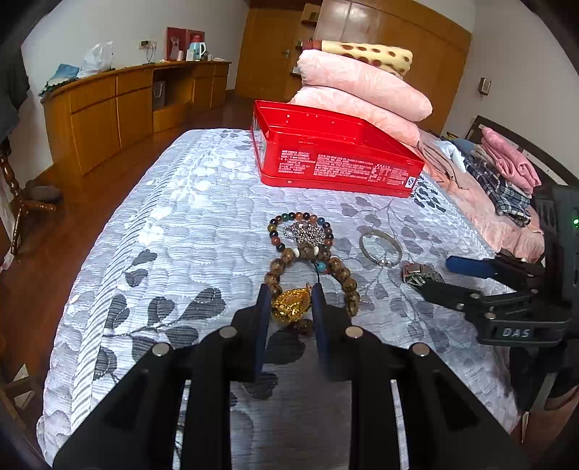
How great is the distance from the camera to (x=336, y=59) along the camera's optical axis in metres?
0.72

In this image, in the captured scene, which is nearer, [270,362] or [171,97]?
[270,362]

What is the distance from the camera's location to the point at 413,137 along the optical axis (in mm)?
867

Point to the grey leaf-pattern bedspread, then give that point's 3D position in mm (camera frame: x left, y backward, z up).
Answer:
(181,217), at (104, -193, 19)

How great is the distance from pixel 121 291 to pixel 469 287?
13.62 inches

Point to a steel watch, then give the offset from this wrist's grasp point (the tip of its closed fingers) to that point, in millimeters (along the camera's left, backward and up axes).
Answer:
(419, 275), offset (-118, -48, 0)

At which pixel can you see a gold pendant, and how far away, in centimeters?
(291,306), 12.3 centimeters

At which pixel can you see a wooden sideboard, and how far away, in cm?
[127,105], 99.4 cm

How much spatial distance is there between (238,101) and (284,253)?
11.350 feet

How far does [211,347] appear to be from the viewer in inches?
2.53

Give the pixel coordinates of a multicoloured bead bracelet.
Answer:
(300, 231)

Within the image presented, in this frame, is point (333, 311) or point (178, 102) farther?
point (178, 102)

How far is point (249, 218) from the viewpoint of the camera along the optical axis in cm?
21.2

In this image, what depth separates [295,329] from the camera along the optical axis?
13.6cm

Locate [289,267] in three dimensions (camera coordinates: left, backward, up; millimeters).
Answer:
(1, -175, -24)

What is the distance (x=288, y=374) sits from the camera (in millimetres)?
115

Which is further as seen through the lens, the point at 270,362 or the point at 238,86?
the point at 238,86

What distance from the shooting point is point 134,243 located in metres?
0.16

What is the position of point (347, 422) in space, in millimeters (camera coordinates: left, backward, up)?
(-33, -94, -109)

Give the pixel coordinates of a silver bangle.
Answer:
(379, 248)

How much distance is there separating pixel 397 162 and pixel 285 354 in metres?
0.28

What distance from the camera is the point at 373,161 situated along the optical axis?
263mm

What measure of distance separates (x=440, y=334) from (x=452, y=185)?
86.7 cm
